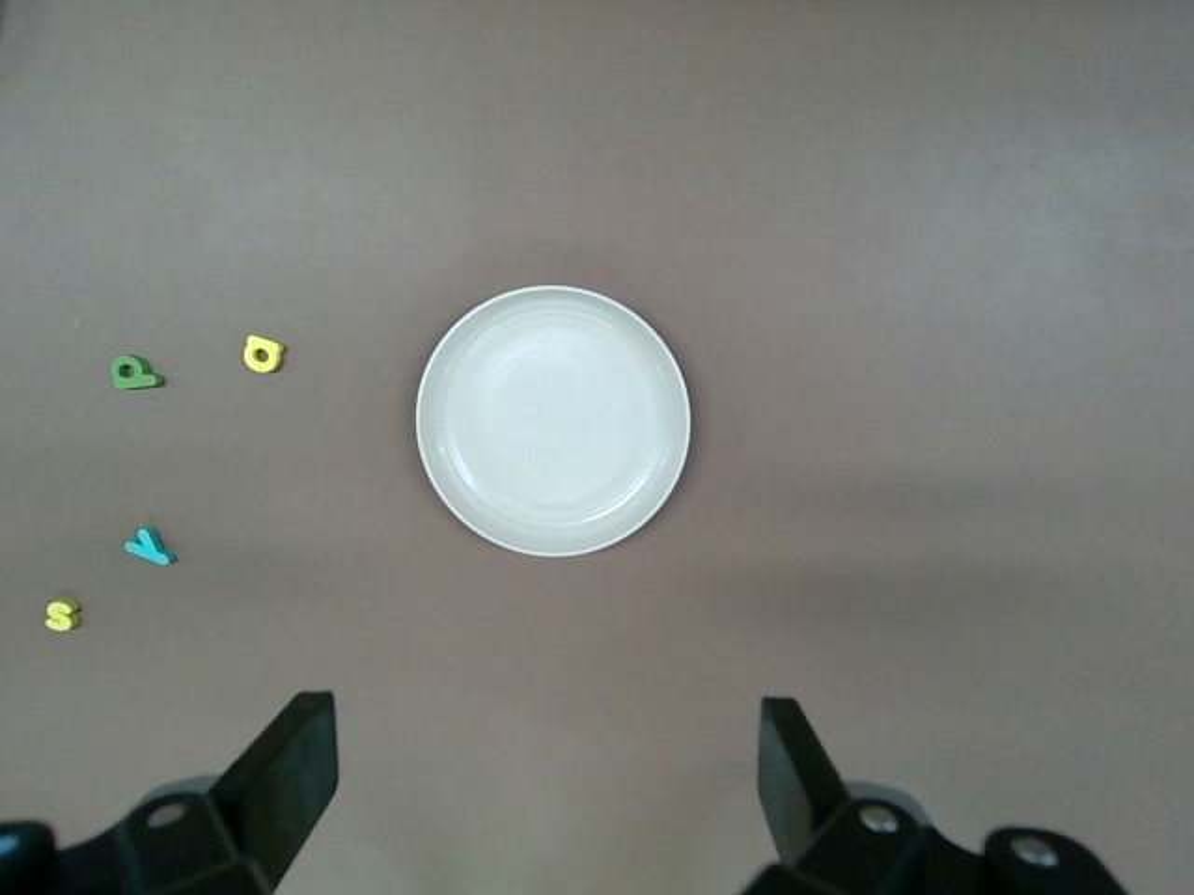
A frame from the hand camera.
(1) Would you mind estimating how wide the beige plate is? Give it in mm.
Solution: 201
